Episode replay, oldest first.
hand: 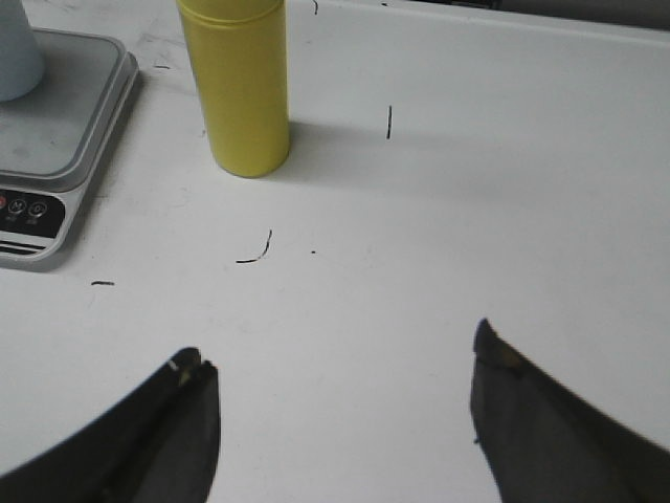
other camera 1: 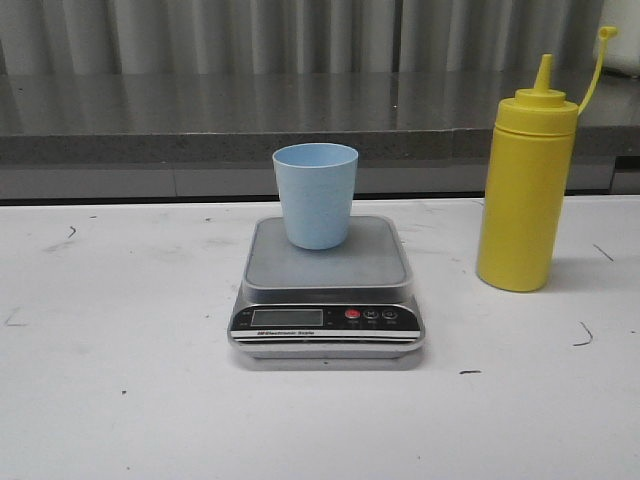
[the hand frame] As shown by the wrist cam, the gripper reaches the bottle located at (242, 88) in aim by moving up.
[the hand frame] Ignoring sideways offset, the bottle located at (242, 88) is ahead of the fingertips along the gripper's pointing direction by 24.6 centimeters.
